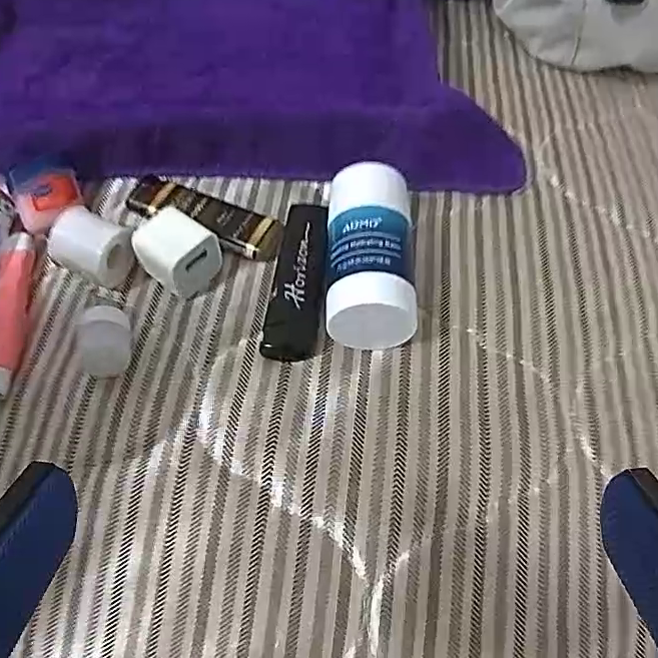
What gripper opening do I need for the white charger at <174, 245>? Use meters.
Edge to edge, the white charger at <174, 245> spans 0.040 m.
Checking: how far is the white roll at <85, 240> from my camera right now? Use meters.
The distance from the camera to the white roll at <85, 240> is 0.255 m.
